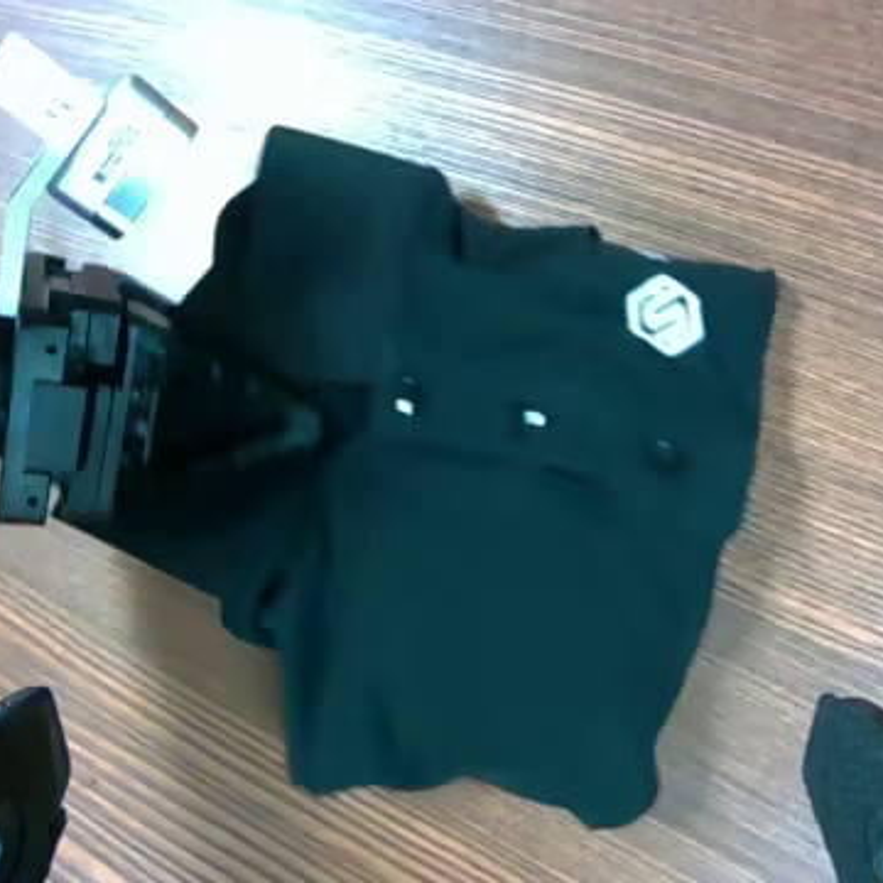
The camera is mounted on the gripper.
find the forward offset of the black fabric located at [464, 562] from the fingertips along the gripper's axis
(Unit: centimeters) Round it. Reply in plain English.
Estimated 18 centimetres.
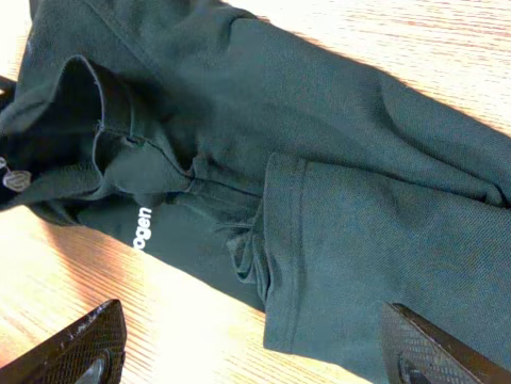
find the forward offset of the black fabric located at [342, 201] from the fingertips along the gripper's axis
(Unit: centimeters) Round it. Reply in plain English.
Estimated 10 centimetres.
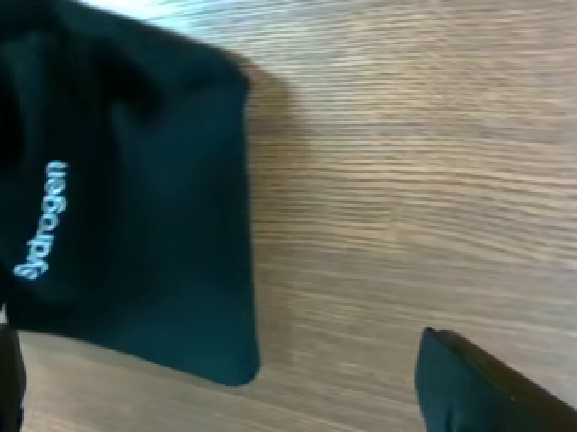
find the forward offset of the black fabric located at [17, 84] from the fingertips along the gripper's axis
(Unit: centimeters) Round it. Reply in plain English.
Estimated 16 centimetres.
